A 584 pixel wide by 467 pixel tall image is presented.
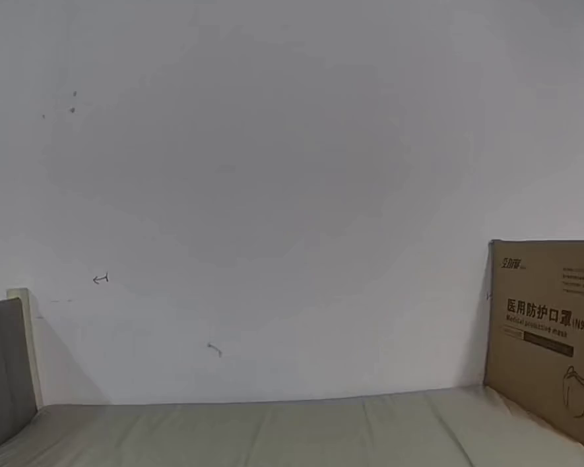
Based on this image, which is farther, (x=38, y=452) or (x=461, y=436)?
(x=461, y=436)

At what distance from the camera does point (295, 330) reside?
3.551 feet

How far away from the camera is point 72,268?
0.996 meters

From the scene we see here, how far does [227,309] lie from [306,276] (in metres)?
0.251

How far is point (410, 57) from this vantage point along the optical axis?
1.191 m

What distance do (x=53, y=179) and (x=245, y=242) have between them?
0.629 m

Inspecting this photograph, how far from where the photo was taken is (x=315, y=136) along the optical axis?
1.130 m

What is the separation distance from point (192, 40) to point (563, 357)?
1.409 m

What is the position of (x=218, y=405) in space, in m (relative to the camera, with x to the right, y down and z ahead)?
(-0.210, 0.494, 0.989)

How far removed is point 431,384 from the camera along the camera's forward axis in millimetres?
1139

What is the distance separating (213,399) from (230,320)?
9.95 inches

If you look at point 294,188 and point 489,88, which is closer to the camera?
point 294,188

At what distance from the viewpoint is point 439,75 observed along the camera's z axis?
1202 millimetres

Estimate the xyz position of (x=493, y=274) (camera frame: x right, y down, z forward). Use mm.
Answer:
(698, 106, 1189)

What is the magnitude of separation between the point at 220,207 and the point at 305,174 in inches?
10.45

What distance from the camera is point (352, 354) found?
1.103 m

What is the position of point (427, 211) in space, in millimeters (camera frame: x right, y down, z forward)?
(433, -84, 1171)

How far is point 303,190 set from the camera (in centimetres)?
111.5

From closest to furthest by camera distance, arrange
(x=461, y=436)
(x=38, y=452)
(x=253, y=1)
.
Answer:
(x=38, y=452)
(x=461, y=436)
(x=253, y=1)

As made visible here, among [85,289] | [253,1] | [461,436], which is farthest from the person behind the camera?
[253,1]

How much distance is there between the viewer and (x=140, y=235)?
3.398 ft

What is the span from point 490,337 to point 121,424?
1209 mm
